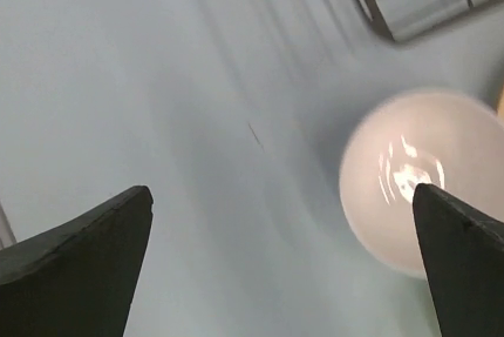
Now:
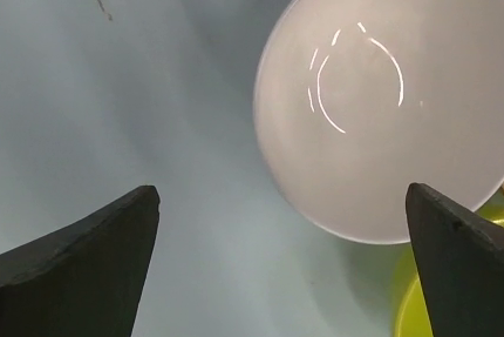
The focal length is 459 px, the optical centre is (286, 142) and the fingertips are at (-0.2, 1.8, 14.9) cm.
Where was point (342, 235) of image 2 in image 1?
[408, 272]
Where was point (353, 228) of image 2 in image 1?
[415, 266]
